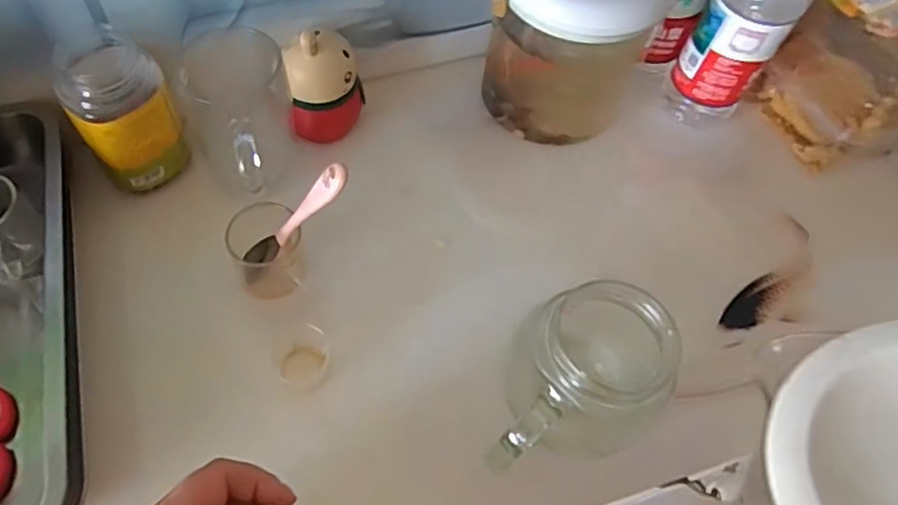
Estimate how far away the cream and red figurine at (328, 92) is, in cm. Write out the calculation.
Edges: (318, 26), (331, 143)
True size across the line of sight ≈ 9.7 cm
Apparent size = √((331 - 318)² + (143 - 26)²) = 118 px
Focal length ≈ 620 px
Depth = focal length × true size / apparent size = 620 × 9.7 / 118 = 51.0 cm
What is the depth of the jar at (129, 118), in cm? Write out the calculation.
Edges: (81, 37), (158, 187)
True size across the line of sight ≈ 13.4 cm
Apparent size = √((158 - 81)² + (187 - 37)²) = 169 px
Depth = focal length × true size / apparent size = 620 × 13.4 / 169 = 49.2 cm
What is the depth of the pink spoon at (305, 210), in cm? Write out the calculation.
Edges: (345, 166), (244, 275)
True size across the line of sight ≈ 10.6 cm
Apparent size = √((345 - 244)² + (275 - 166)²) = 149 px
Depth = focal length × true size / apparent size = 620 × 10.6 / 149 = 44.1 cm
